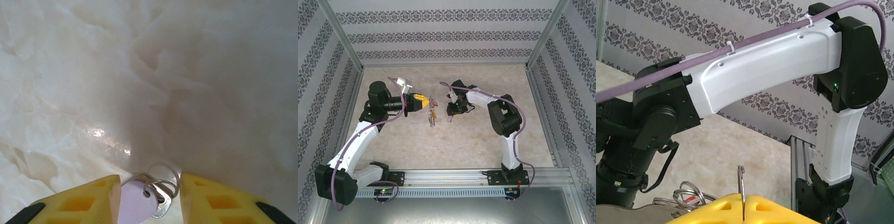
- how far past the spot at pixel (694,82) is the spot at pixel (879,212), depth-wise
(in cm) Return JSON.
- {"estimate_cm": 42.6}
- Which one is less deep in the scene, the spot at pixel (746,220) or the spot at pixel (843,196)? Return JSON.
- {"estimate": "spot at pixel (746,220)"}
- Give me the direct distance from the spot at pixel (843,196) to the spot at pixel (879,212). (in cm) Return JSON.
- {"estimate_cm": 28.8}
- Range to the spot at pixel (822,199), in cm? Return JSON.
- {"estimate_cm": 51.2}
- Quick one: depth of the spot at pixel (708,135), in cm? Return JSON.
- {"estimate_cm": 67.8}
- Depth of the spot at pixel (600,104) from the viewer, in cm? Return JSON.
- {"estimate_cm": 26.0}
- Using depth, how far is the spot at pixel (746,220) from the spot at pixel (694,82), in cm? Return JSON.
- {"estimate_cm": 19.7}
